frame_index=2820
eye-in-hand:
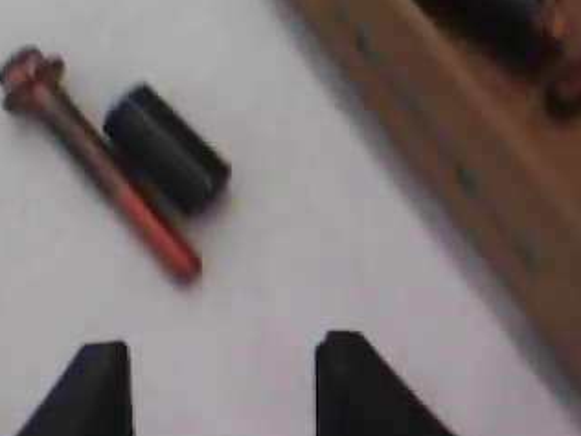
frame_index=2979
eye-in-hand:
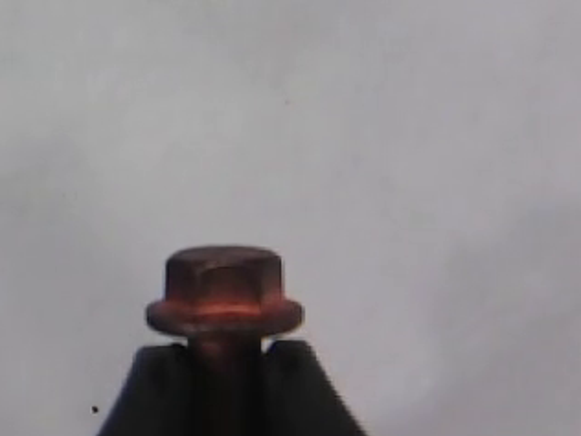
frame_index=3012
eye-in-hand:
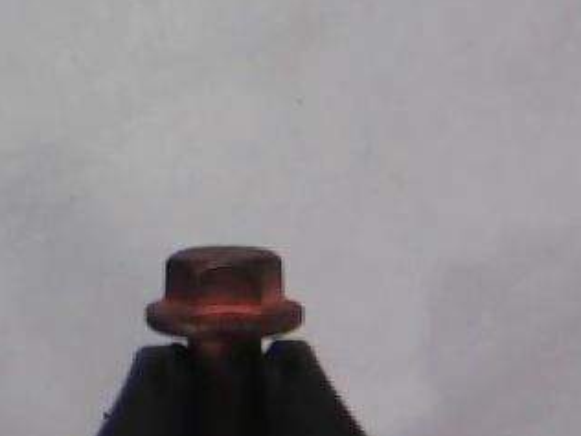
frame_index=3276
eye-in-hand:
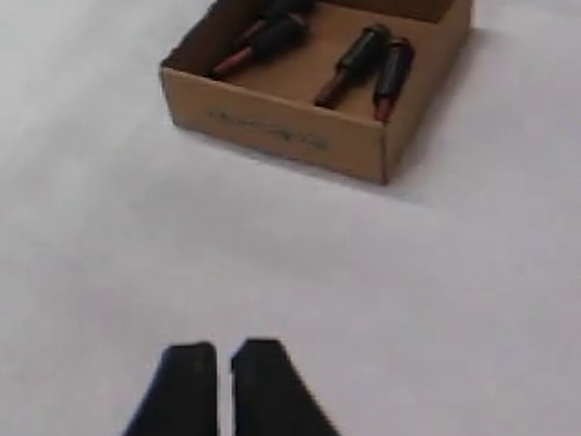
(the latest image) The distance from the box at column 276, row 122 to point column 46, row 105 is 7 in.
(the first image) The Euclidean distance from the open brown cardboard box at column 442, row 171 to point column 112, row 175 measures 3 in.
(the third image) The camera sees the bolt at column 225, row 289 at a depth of 4 in.
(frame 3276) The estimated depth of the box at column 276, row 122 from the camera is 21 in.
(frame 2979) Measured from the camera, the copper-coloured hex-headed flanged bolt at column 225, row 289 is 4 in away.
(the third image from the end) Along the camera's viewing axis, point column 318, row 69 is 13 in out.
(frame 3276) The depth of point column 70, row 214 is 22 in.
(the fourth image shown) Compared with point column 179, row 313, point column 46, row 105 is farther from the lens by 4 in.
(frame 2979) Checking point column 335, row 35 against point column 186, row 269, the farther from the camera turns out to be point column 335, row 35.
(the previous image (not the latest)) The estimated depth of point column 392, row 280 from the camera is 13 in.
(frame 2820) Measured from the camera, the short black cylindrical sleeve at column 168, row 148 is 9 in away.
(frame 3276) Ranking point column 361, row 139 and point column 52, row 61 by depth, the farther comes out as point column 52, row 61.
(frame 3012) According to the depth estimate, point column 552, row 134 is 13 in from the camera.
